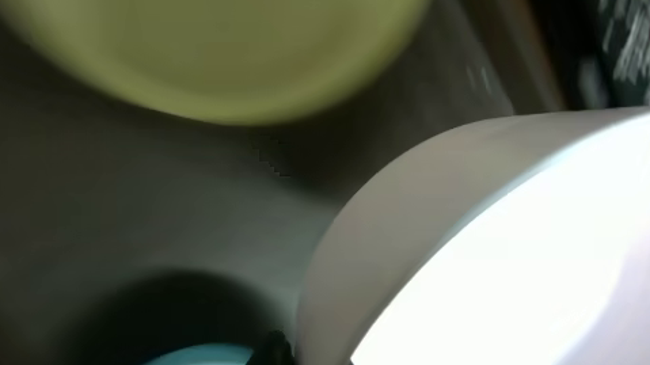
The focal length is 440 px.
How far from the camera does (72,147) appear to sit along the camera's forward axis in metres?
0.188

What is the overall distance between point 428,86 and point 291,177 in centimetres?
7.9

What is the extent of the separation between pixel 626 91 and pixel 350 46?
14.9cm

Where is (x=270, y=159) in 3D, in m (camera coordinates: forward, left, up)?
(0.207, 0.026, 0.011)

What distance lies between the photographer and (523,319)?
0.434ft

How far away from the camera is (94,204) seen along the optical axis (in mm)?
193

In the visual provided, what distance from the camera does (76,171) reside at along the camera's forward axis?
190mm

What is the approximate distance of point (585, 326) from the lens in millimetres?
134

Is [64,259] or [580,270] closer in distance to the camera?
[580,270]

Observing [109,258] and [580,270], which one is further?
[109,258]

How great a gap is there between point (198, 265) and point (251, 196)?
42mm

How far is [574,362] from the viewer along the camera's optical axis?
5.27 inches

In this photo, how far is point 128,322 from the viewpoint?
0.201 m

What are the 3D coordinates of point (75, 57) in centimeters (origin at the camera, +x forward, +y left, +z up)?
(18.4, 10.8, 5.4)

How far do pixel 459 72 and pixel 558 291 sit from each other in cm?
12.3

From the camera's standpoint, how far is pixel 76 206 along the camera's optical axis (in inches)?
7.52

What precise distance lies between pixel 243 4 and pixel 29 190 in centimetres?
12.6

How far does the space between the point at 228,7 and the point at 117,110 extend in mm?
67

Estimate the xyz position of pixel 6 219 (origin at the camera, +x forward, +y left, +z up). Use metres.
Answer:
(0.185, 0.142, -0.016)

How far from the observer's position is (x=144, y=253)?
0.654ft
